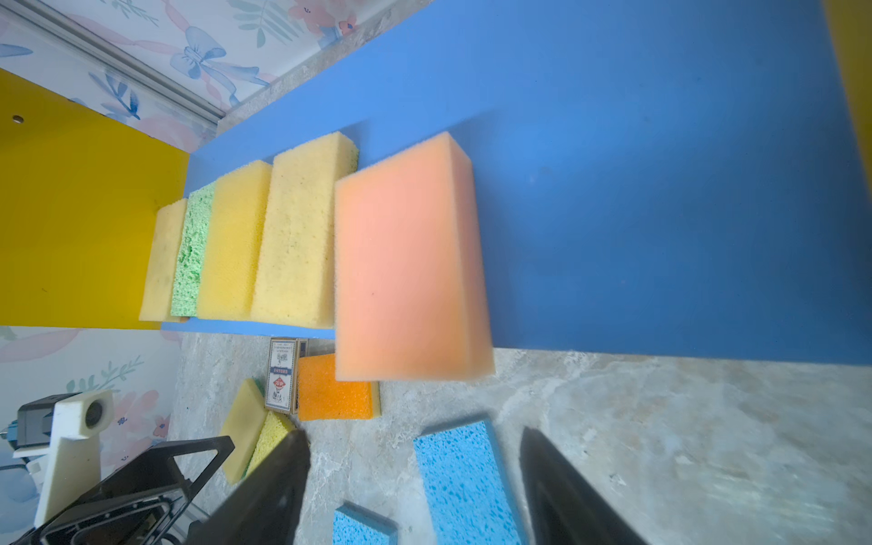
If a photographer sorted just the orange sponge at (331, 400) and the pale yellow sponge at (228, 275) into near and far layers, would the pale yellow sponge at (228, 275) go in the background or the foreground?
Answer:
The foreground.
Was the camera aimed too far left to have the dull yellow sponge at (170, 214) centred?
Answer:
No.
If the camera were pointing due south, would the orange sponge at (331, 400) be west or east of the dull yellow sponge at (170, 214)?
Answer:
West.
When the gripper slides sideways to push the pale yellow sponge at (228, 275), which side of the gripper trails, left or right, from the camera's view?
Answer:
Right.
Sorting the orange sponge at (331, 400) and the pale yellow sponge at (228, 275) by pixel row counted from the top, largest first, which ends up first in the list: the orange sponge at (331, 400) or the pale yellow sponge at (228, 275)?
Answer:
The orange sponge.
